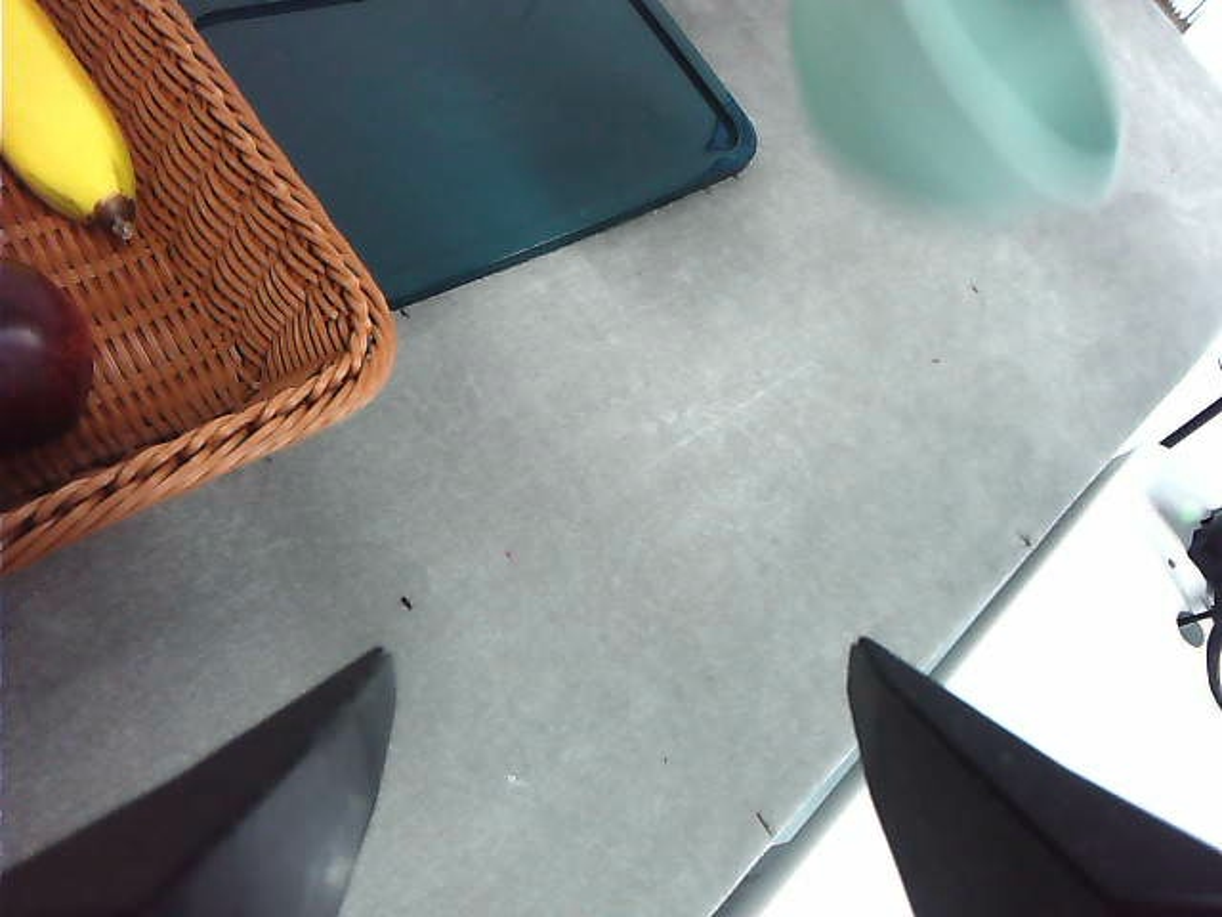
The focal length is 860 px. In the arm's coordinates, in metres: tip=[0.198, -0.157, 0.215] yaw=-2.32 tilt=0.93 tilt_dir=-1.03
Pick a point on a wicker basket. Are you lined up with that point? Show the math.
Wicker basket: pixel (243, 333)
Spot straight below the gripper: (419, 837)
Gap right in the picture: about -0.086 m
Gap up in the picture: about 0.159 m
Picture right, in the arm's axes = (cos(yaw), sin(yaw)) = (cos(-2.32), sin(-2.32)) = (-0.681, -0.732)
Picture up, in the arm's axes = (-sin(yaw), cos(yaw)) = (0.732, -0.681)
Move = gap right * picture right + gap up * picture up = -0.086 * (-0.681, -0.732) + 0.159 * (0.732, -0.681) = (0.175, -0.045) m
New position = tip + move = (0.198, -0.157) + (0.175, -0.045) = (0.373, -0.202) m
Distance to move = sqrt(0.175^2 + (-0.045)^2) = 0.181 m
Lined up (within 0.02 m)? 0.181 >= 0.02, so no
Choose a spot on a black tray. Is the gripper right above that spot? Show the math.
Black tray: pixel (468, 134)
Spot straight below the gripper: (419, 837)
Gap right in the picture: about -0.015 m (measured in the arm's xy plane; from this camera angle, the point appears right of the landing spot)
Gap up in the picture: about 0.300 m
Picture right, in the arm's axes = (cos(yaw), sin(yaw)) = (cos(-2.32), sin(-2.32)) = (-0.681, -0.732)
Picture up, in the arm's axes = (-sin(yaw), cos(yaw)) = (0.732, -0.681)
Move = gap right * picture right + gap up * picture up = -0.015 * (-0.681, -0.732) + 0.300 * (0.732, -0.681) = (0.230, -0.193) m
New position = tip + move = (0.198, -0.157) + (0.230, -0.193) = (0.428, -0.350) m
Distance to move = sqrt(0.230^2 + (-0.193)^2) = 0.300 m
Lined up (within 0.02 m)? 0.300 >= 0.02, so no
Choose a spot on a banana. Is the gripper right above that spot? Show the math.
Banana: pixel (62, 138)
Spot straight below the gripper: (419, 837)
Gap right in the picture: about -0.147 m
Gap up in the picture: about 0.193 m
Picture right, in the arm's axes = (cos(yaw), sin(yaw)) = (cos(-2.32), sin(-2.32)) = (-0.681, -0.732)
Picture up, in the arm's axes = (-sin(yaw), cos(yaw)) = (0.732, -0.681)
Move = gap right * picture right + gap up * picture up = -0.147 * (-0.681, -0.732) + 0.193 * (0.732, -0.681) = (0.241, -0.024) m
New position = tip + move = (0.198, -0.157) + (0.241, -0.024) = (0.439, -0.181) m
Distance to move = sqrt(0.241^2 + (-0.024)^2) = 0.242 m
Lined up (within 0.02 m)? 0.242 >= 0.02, so no
